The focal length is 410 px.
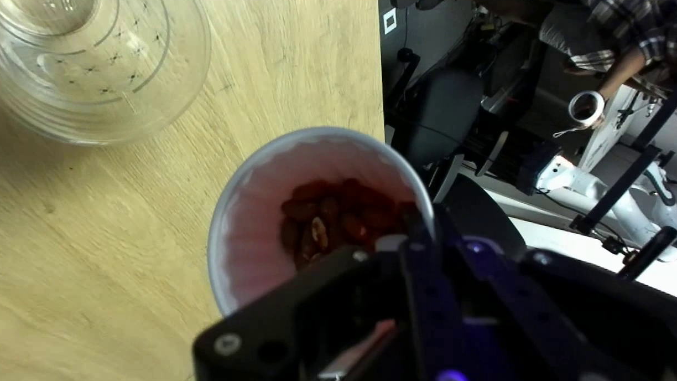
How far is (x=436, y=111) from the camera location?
1.552 meters

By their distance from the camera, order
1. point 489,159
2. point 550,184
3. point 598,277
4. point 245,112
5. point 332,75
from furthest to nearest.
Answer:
point 550,184, point 489,159, point 332,75, point 245,112, point 598,277

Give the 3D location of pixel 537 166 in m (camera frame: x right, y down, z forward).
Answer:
(0.996, -0.121, 2.031)

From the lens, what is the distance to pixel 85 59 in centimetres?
26.0

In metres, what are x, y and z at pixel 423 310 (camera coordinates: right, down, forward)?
(0.019, 0.027, 0.090)

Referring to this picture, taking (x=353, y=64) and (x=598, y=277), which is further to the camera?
(x=353, y=64)

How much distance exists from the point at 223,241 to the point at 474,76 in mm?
1657

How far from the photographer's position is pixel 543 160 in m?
2.021

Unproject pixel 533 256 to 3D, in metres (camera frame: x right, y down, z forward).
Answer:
(0.058, 0.020, 0.121)

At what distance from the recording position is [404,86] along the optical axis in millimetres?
1975

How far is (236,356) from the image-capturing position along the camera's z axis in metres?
0.082

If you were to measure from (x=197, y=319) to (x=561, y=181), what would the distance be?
6.841 ft

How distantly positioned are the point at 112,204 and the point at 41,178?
61 millimetres

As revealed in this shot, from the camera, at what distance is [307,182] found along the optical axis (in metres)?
0.186

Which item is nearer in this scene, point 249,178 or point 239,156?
point 249,178

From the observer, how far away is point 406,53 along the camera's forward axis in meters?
1.996

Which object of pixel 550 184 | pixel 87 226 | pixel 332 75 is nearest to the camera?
pixel 87 226

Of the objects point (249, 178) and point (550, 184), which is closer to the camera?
point (249, 178)

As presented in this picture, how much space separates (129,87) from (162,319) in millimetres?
337

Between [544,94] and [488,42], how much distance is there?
677mm

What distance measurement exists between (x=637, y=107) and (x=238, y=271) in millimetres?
2823

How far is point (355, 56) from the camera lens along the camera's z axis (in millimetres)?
472

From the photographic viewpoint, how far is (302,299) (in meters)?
0.099
